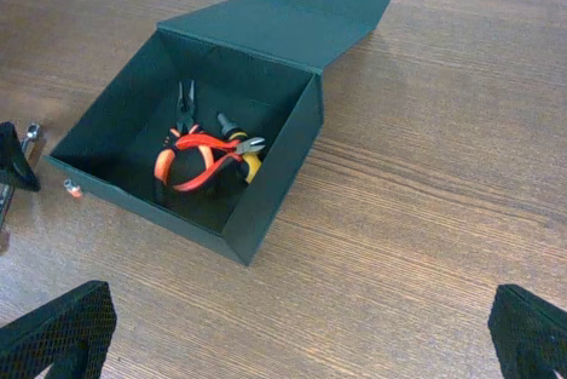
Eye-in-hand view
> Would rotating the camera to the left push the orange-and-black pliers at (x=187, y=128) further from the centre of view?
no
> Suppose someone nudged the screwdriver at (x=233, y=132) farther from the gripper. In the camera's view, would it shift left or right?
left
